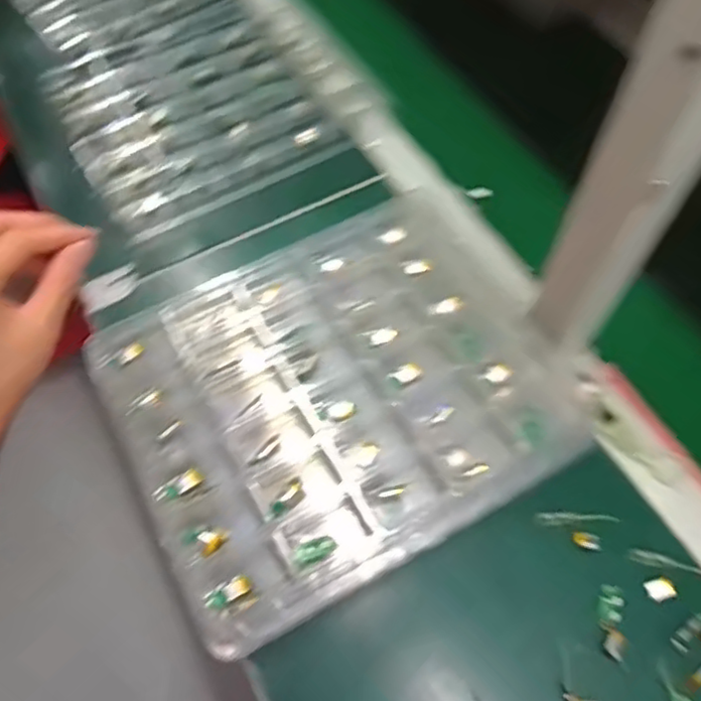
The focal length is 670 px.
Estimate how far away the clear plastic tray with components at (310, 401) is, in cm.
48.7
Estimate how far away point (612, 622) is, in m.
0.44
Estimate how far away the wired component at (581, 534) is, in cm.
46.9
